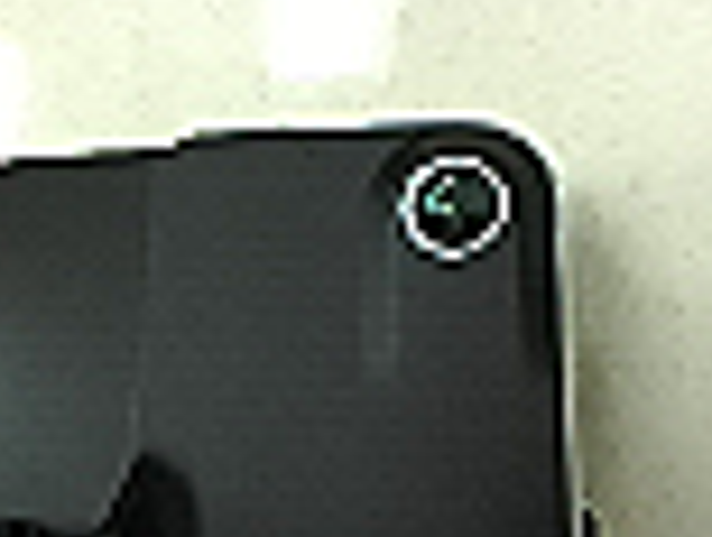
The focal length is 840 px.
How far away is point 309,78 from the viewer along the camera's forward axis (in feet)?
2.58

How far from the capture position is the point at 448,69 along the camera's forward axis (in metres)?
0.76

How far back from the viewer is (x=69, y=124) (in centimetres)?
82.1

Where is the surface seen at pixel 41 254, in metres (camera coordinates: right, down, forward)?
(-0.198, -0.009, 0.515)

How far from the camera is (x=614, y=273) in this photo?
2.335ft

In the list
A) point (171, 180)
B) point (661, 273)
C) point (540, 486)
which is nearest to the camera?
point (540, 486)

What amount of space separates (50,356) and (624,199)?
0.48 m

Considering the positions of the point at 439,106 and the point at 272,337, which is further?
the point at 439,106

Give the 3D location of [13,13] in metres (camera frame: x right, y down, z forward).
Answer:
(-0.352, -0.261, 0.852)

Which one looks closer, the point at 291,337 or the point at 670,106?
the point at 291,337

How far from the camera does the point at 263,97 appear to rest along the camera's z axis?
31.13 inches

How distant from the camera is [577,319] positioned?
0.71 metres

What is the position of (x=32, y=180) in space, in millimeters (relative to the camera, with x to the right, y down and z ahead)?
(-210, -57, 532)

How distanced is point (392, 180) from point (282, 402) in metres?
0.13

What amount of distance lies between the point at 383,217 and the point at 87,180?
200 millimetres

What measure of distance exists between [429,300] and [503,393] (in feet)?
0.20

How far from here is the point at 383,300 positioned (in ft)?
1.45

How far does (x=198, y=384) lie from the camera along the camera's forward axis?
0.45 metres

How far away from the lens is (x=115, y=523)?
0.43 metres

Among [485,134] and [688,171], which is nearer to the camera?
[485,134]

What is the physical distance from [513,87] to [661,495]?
0.36 meters

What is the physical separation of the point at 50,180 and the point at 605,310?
449 millimetres

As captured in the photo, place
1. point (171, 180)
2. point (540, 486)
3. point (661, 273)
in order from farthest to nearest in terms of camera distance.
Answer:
point (661, 273) → point (171, 180) → point (540, 486)
